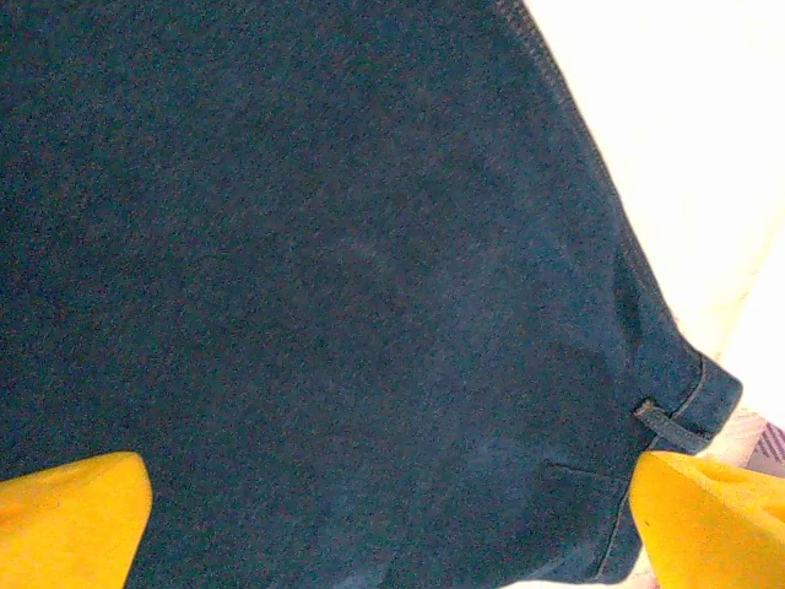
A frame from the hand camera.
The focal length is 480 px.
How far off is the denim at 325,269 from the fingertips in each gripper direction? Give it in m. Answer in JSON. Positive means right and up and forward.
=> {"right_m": -0.022, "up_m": 0.005, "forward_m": 0.091}
